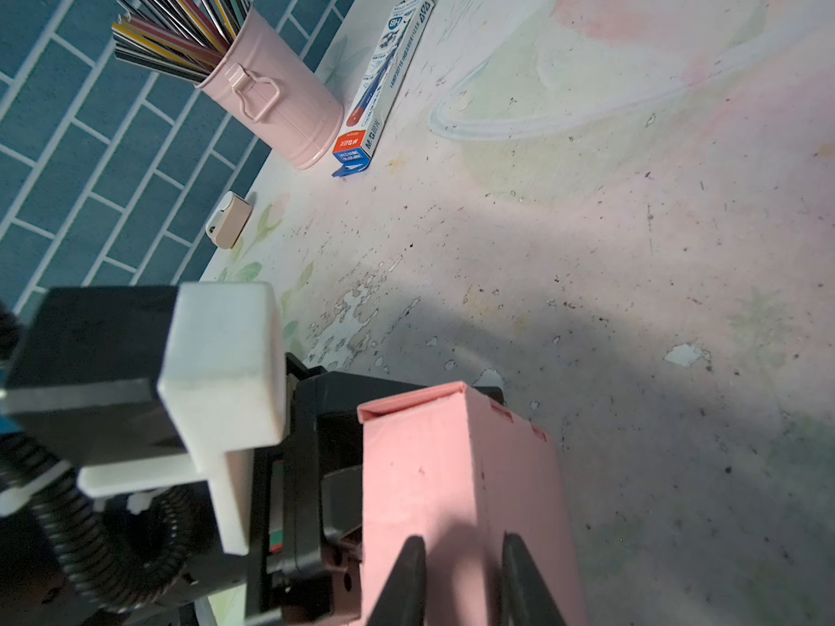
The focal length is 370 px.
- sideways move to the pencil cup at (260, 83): 189 millimeters to the left.
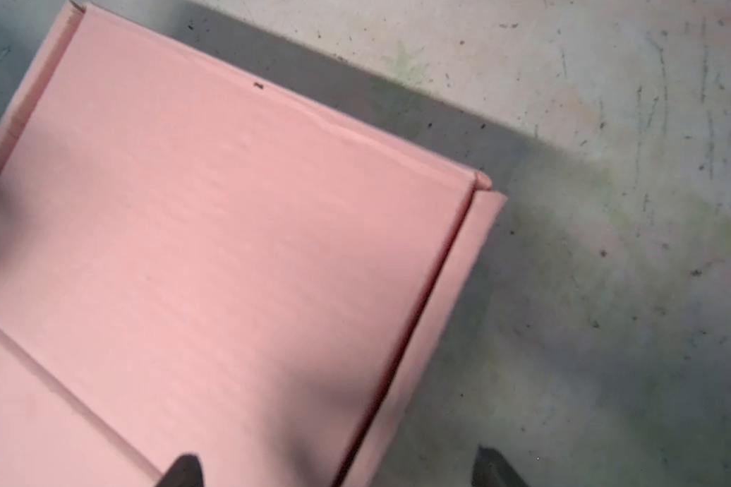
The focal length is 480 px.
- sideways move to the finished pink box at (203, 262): 33 millimeters to the left.
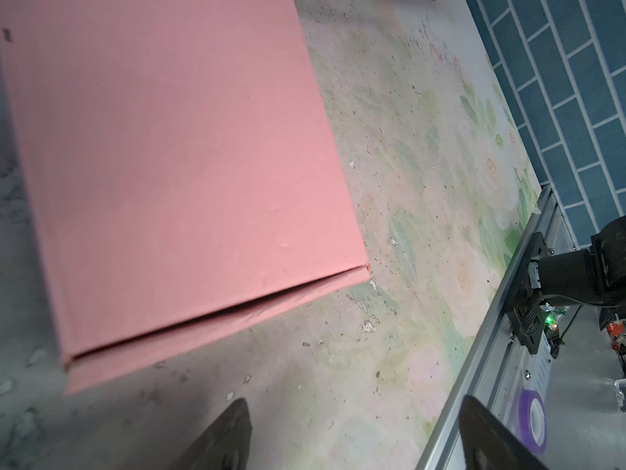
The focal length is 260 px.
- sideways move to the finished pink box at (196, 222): 50 millimeters to the left.
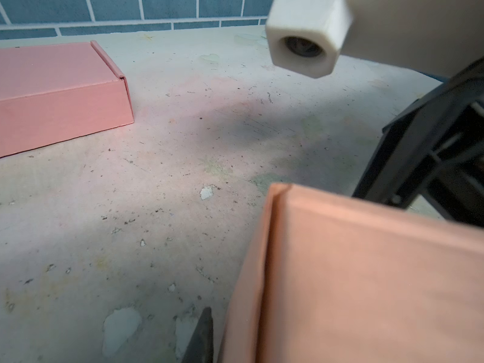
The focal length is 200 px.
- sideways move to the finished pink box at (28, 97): 150 millimeters to the left.
